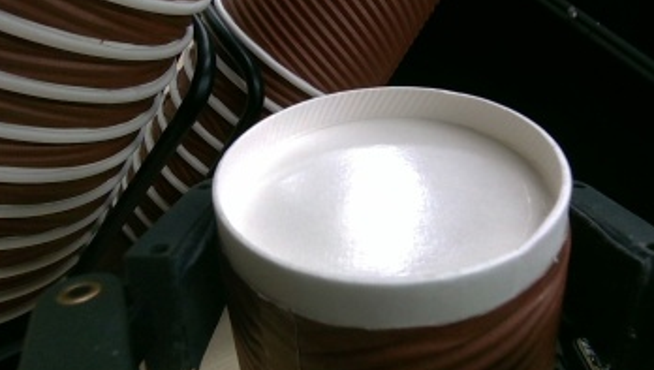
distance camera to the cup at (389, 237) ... 7.2cm.
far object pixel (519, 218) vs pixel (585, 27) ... Pixel (585, 27).
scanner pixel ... Not in this picture.
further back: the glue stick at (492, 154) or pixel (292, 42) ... Not in the image.
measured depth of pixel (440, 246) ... 6.9cm.
